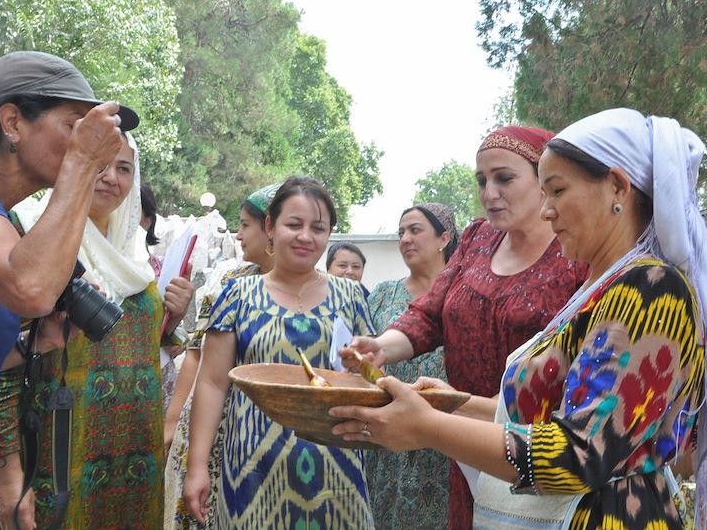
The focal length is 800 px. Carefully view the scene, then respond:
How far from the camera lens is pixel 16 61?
2.29 metres

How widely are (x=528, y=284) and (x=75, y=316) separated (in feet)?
4.89

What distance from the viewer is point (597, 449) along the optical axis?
1.67 meters

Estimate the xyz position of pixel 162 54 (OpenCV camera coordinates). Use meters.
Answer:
(-4.84, -5.34, 20.18)

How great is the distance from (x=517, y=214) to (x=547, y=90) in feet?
26.0

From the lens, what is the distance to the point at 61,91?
90.0 inches

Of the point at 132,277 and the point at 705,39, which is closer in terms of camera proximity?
the point at 132,277

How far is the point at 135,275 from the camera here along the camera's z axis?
10.4 feet

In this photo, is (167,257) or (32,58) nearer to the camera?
(32,58)

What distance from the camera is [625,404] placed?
1.67 meters

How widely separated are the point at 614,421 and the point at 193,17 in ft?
110

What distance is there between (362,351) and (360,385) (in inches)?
9.9

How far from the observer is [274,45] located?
34.8 meters

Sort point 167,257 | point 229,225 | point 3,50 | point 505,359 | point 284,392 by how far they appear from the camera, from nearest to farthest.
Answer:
point 284,392 → point 505,359 → point 167,257 → point 3,50 → point 229,225

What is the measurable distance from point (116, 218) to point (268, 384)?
1.69 metres

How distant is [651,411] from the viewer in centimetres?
169

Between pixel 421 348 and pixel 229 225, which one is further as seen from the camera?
pixel 229 225

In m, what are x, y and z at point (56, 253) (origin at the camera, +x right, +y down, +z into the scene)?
(-0.75, -0.03, 2.02)

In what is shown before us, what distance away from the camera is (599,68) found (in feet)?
31.9

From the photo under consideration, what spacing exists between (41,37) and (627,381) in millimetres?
16489

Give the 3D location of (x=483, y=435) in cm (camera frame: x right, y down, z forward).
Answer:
(29, 38, 175)

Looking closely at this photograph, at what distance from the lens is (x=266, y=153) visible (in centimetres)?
3400

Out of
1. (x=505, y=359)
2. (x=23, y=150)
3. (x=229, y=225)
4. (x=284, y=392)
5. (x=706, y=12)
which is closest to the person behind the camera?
(x=284, y=392)
